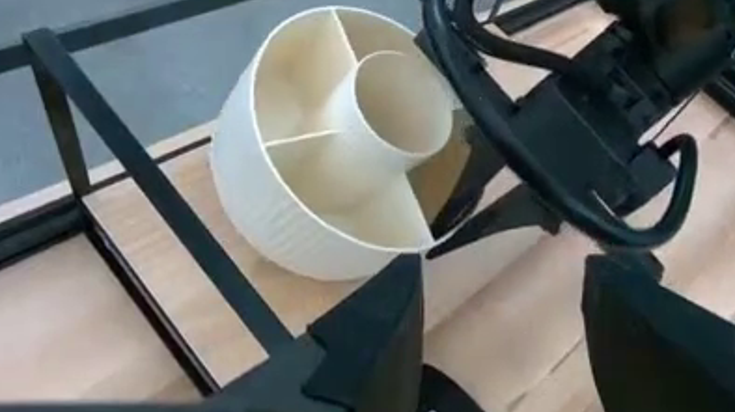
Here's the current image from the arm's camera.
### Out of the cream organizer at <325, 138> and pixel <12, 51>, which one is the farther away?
pixel <12, 51>

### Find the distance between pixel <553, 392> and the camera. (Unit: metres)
~0.453 m

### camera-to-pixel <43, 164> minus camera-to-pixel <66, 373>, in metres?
~1.048 m

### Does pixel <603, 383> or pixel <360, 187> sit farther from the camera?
pixel <360, 187>

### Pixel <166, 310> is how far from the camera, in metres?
~0.379 m

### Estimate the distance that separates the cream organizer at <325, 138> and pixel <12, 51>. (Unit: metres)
~1.549 m

